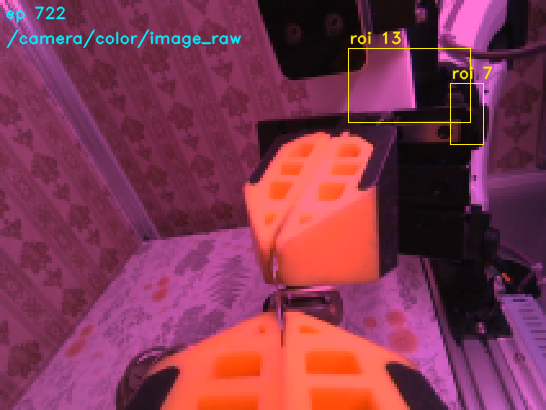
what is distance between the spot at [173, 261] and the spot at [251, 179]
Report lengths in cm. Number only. 74.0
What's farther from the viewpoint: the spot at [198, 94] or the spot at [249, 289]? spot at [198, 94]
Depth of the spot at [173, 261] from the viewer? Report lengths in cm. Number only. 81.3
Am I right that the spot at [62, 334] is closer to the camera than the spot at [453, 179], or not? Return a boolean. False
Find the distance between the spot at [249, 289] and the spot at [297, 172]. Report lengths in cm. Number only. 55.2
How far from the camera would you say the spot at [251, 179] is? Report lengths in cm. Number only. 12.8
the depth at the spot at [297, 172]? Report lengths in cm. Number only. 12.8
